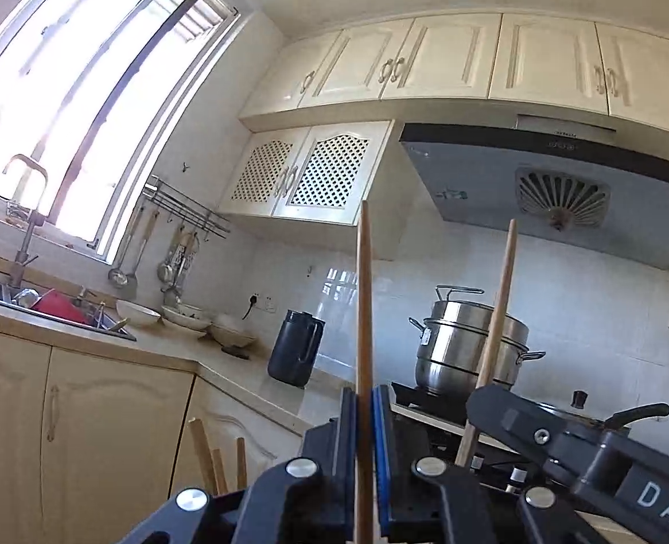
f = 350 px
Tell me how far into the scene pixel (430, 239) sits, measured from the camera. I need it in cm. 134.3
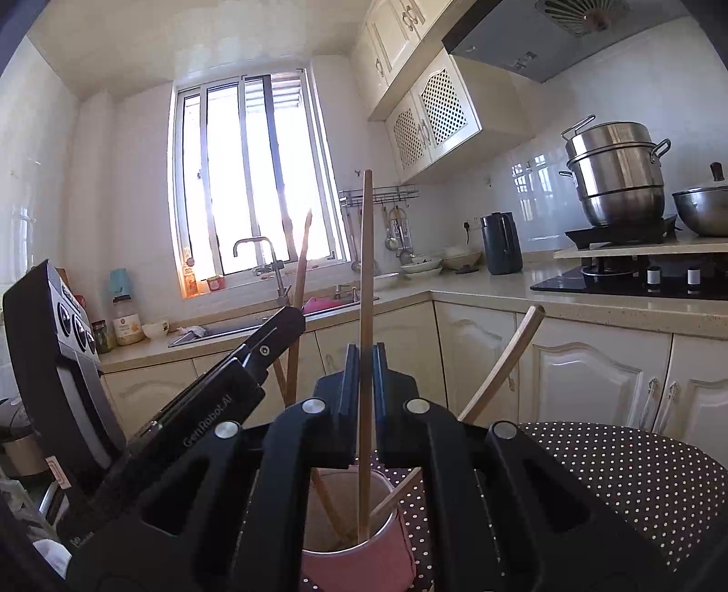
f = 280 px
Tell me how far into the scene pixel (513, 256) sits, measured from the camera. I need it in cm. 93.8
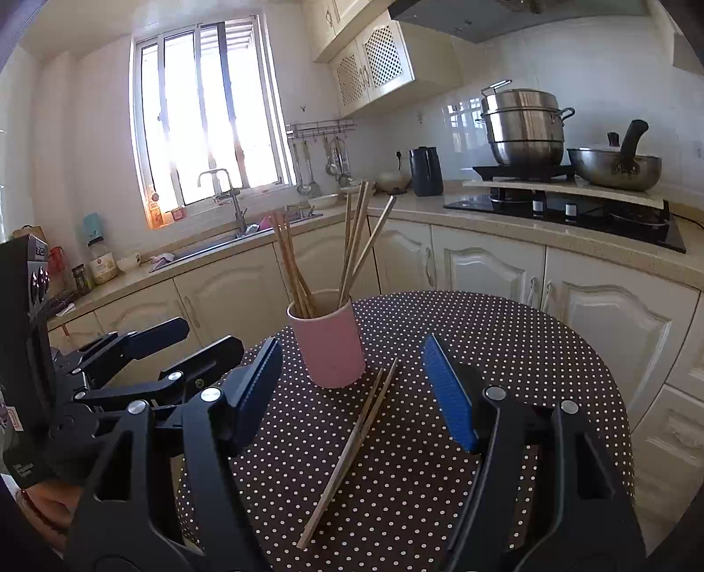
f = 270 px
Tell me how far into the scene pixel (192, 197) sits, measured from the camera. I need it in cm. 139.0
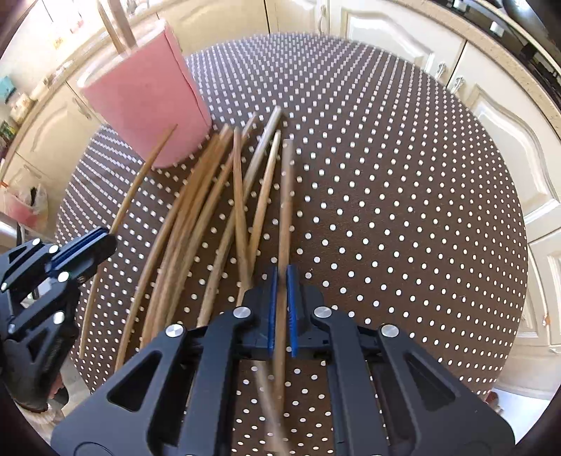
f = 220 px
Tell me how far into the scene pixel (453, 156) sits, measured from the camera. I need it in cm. 13.9
